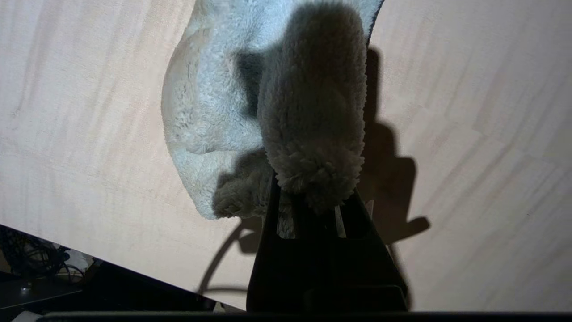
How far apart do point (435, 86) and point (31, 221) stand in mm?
298

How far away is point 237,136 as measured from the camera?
0.135m

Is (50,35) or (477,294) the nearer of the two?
(50,35)

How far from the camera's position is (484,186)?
0.192m

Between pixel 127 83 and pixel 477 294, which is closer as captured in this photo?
pixel 127 83

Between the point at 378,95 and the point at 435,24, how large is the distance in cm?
4.8

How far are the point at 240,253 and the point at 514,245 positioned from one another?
7.86 inches

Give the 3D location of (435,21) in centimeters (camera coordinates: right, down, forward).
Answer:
(8.2, -7.8, 15.7)

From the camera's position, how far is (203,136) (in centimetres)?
13.1

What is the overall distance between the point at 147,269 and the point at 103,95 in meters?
0.134

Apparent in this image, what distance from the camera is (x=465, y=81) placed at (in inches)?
6.61

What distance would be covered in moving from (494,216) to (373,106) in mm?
118

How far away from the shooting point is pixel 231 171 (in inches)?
5.50

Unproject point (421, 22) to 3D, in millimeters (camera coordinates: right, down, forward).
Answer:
(75, -77, 158)

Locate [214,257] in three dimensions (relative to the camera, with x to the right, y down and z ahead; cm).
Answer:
(-5.5, 7.3, 22.0)

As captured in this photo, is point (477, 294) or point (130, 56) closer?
point (130, 56)

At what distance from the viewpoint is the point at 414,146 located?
0.611 ft

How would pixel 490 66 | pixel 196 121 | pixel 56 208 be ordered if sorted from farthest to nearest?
pixel 56 208 → pixel 490 66 → pixel 196 121

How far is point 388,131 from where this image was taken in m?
0.184

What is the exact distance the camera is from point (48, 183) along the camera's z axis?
0.205 metres

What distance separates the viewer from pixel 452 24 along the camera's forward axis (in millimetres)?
157

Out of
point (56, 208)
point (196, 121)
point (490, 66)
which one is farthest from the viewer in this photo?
point (56, 208)

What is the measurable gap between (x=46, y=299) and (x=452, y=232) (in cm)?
41.5
